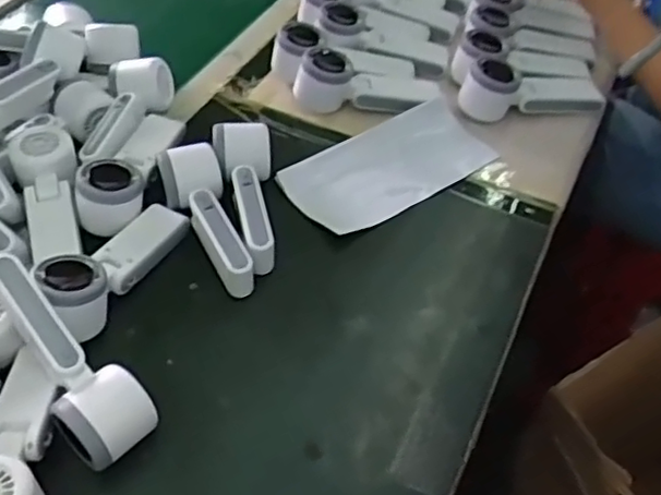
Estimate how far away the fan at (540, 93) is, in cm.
80.5
